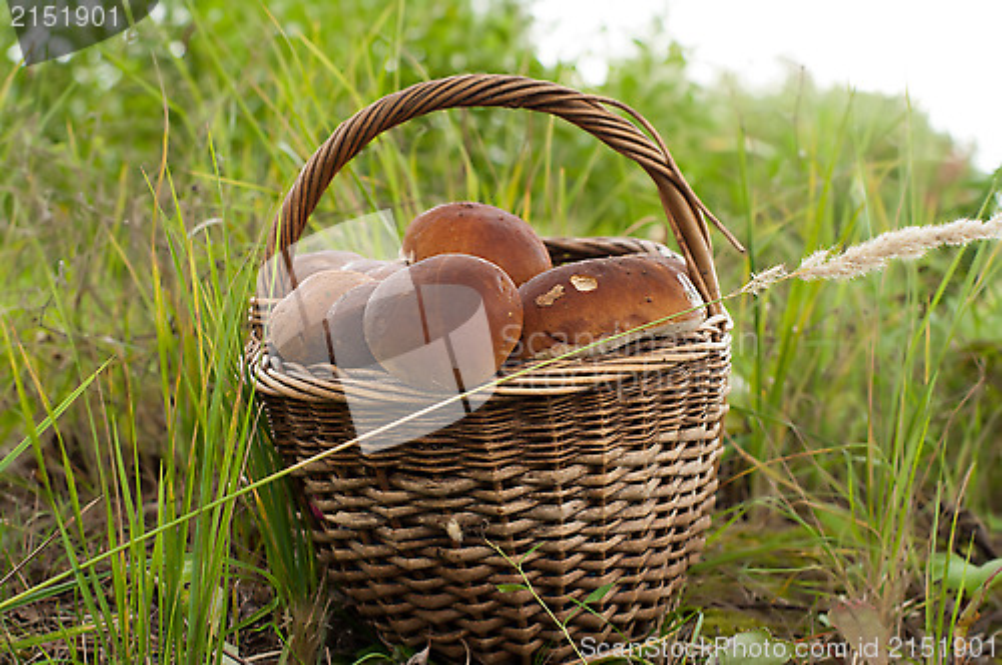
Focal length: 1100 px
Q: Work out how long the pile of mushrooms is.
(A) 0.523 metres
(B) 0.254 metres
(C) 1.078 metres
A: B
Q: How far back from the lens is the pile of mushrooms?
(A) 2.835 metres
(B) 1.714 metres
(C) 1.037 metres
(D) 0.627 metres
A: D
